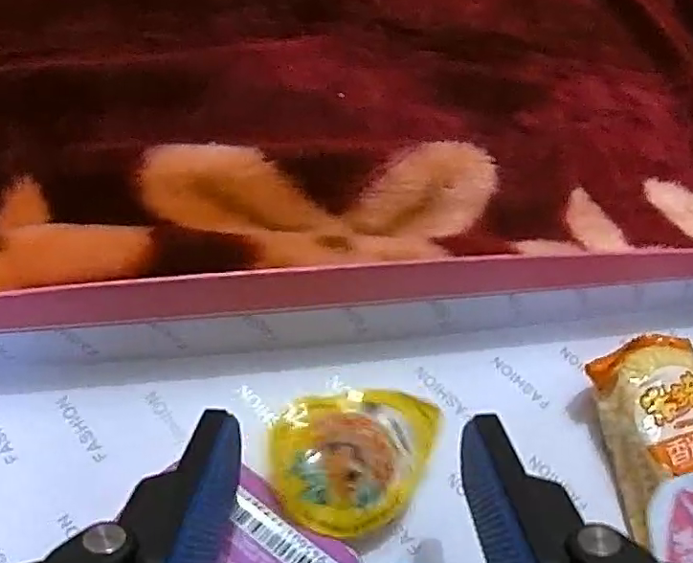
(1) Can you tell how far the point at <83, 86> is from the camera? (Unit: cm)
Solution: 23.9 cm
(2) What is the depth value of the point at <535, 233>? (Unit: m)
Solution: 0.232 m
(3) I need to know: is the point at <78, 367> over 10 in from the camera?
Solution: no
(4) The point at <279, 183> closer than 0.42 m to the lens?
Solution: yes
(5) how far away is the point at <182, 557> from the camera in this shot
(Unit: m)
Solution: 0.077 m
